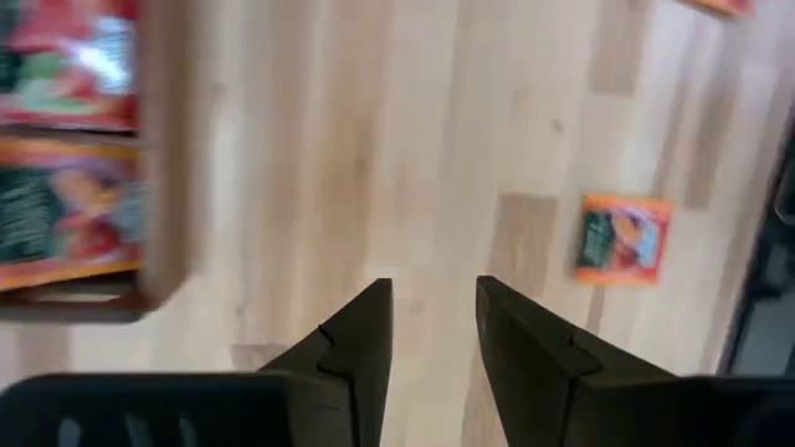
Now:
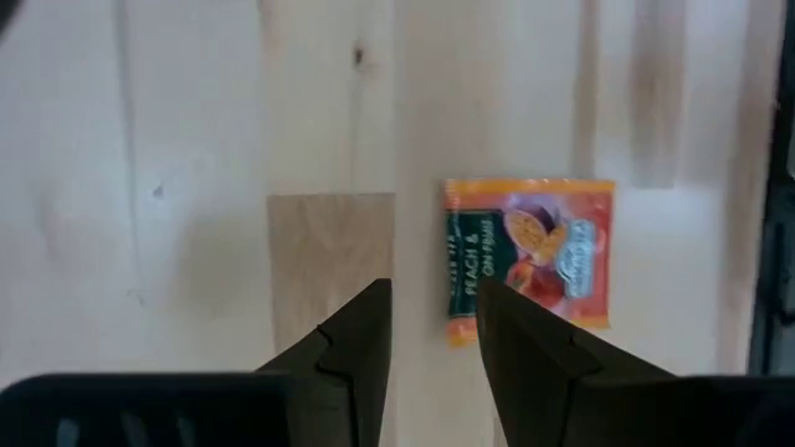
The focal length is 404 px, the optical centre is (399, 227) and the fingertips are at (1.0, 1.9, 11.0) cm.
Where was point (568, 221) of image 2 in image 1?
[645, 222]
